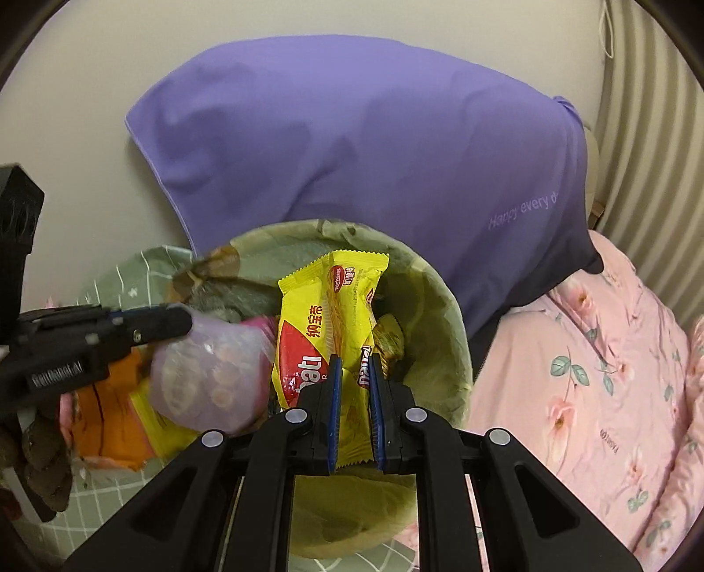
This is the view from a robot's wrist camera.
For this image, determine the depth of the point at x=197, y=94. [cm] 17.4 cm
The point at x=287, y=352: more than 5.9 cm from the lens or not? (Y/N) Y
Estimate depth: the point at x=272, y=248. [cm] 19.3 cm
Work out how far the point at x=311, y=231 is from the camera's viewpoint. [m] 0.190 m
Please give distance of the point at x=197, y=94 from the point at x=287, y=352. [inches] 10.0 in
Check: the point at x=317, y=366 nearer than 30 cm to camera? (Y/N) Y
